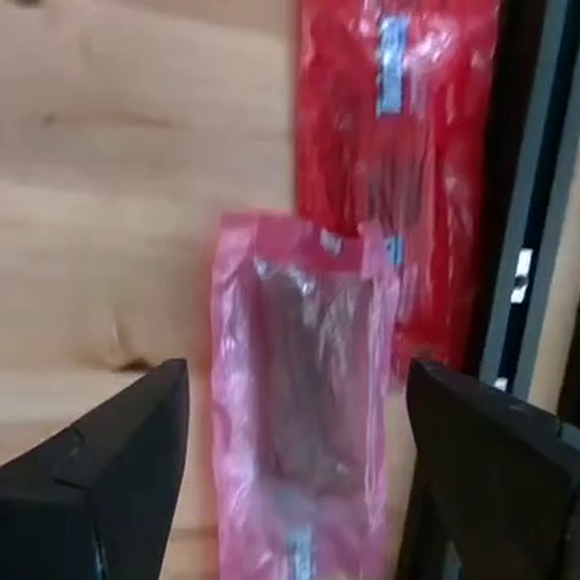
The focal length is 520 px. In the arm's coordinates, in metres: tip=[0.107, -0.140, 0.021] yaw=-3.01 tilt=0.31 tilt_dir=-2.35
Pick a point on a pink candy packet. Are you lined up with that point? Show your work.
Pink candy packet: pixel (305, 387)
Spot straight below the gripper: (266, 339)
Gap right in the picture ≈ 0.011 m
Gap up in the picture ≈ -0.015 m
Picture right, in the arm's axes = (cos(yaw), sin(yaw)) = (cos(-3.01), sin(-3.01)) = (-0.991, -0.131)
Picture up, in the arm's axes = (-sin(yaw), cos(yaw)) = (0.131, -0.991)
Move = gap right * picture right + gap up * picture up = 0.011 * (-0.991, -0.131) + (-0.015) * (0.131, -0.991) = (-0.013, 0.013) m
Target = tip + move = (0.107, -0.140) + (-0.013, 0.013) = (0.094, -0.127) m
Distance to move = sqrt((-0.013)^2 + 0.013^2) = 0.018 m
Lined up (within 0.02 m)? 0.018 < 0.02, so yes
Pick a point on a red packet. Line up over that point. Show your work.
Red packet: pixel (395, 161)
Spot straight below the gripper: (266, 339)
Gap right in the picture ≈ 0.036 m
Gap up in the picture ≈ 0.047 m
Picture right, in the arm's axes = (cos(yaw), sin(yaw)) = (cos(-3.01), sin(-3.01)) = (-0.991, -0.131)
Picture up, in the arm's axes = (-sin(yaw), cos(yaw)) = (0.131, -0.991)
Move = gap right * picture right + gap up * picture up = 0.036 * (-0.991, -0.131) + 0.047 * (0.131, -0.991) = (-0.030, -0.051) m
Target = tip + move = (0.107, -0.140) + (-0.030, -0.051) = (0.077, -0.191) m
Distance to move = sqrt((-0.030)^2 + (-0.051)^2) = 0.059 m
Lined up before moving (within 0.02 m)? 0.059 >= 0.02, so no
